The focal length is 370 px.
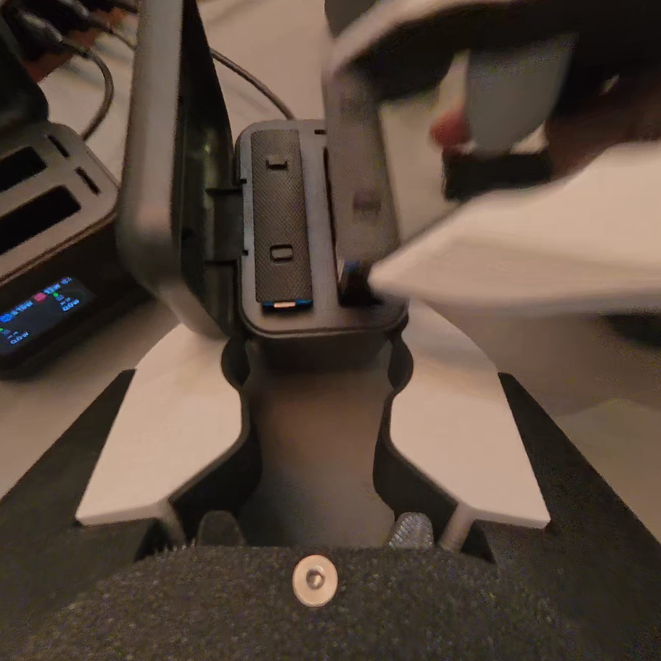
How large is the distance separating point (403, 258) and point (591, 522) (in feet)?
0.177

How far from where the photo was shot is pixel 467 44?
0.090m

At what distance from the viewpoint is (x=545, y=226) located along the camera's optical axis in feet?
0.205

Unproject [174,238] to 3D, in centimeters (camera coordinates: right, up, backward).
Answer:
(-2.6, 1.6, -6.2)

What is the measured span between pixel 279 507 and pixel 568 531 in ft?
0.311

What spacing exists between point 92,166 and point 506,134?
0.432ft

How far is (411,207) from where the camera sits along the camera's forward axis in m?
0.177

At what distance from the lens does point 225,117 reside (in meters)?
0.118

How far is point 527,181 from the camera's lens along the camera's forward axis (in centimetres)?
16.8

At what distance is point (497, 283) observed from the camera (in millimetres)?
67

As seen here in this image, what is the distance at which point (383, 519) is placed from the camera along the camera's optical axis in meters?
0.133

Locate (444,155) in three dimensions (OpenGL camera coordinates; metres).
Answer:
(0.052, 0.081, -0.173)

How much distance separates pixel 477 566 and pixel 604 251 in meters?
0.051

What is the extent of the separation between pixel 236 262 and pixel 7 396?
10.6cm

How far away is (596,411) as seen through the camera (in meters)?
0.152

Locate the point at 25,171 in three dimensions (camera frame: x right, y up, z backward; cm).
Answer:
(-10.0, 5.2, -11.8)

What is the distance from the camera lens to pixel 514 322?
16.2cm

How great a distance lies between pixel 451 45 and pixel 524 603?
112mm
